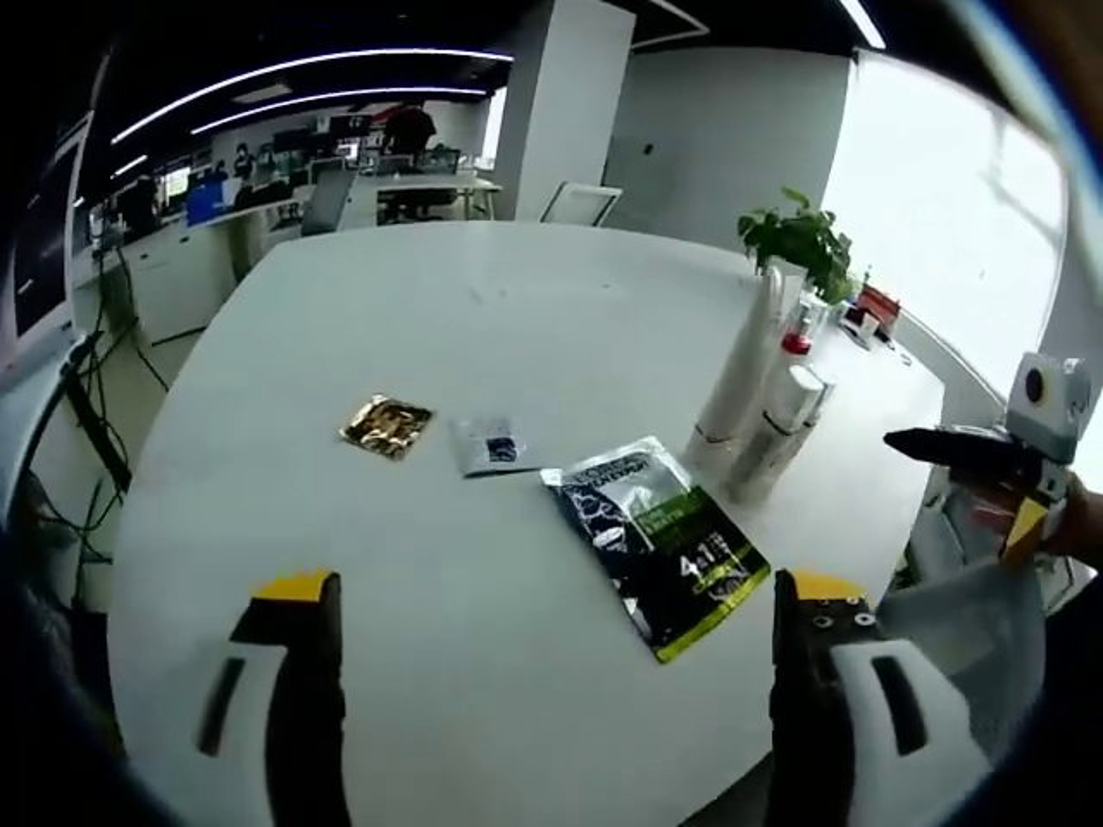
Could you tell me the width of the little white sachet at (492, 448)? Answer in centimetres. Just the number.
5
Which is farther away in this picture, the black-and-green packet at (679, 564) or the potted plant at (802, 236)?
potted plant
